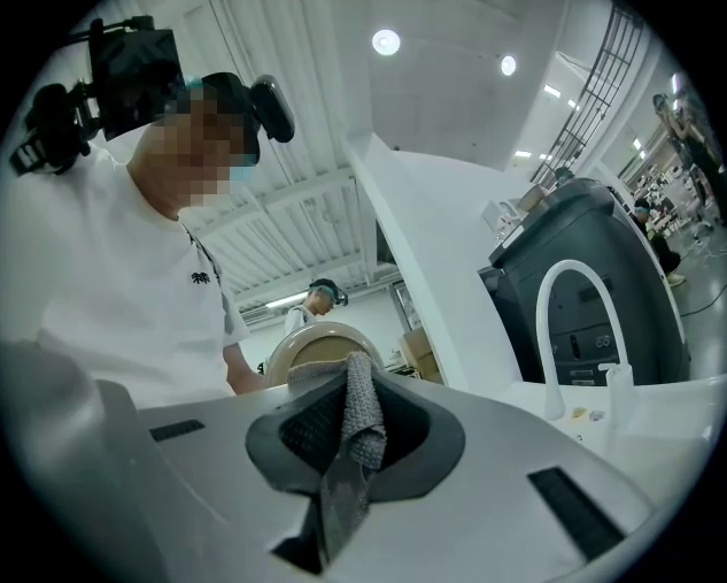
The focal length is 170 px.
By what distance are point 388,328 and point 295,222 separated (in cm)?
254.1

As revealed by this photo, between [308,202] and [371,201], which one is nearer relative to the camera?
[371,201]

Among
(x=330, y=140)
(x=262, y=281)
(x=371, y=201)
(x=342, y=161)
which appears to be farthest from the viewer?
(x=262, y=281)

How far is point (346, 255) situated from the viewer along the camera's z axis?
3096 mm

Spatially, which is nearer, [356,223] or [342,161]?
[342,161]

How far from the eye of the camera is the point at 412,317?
2.39 meters

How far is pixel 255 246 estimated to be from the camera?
216.8cm

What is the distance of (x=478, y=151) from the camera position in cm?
282.6

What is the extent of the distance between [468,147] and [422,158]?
1.81 metres

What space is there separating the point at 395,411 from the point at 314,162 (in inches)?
77.91

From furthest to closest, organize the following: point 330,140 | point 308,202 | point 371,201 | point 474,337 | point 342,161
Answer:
1. point 308,202
2. point 342,161
3. point 330,140
4. point 371,201
5. point 474,337

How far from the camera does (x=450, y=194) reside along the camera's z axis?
200.8 cm

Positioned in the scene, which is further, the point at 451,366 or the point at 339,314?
the point at 339,314

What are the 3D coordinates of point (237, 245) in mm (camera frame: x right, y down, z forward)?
(-1725, -624, 2013)

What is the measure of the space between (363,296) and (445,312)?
3.07 meters

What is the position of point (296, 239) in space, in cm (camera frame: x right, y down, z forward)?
(-96.0, -74.5, 234.6)

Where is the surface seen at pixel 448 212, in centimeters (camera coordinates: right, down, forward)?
(105.9, -98.2, 192.2)

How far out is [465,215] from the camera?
189.1 cm

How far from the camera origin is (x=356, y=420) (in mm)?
72

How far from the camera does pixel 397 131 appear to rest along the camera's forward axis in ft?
8.00

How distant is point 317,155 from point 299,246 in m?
1.38

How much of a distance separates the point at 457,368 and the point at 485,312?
24.4 centimetres

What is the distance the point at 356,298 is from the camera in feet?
12.04
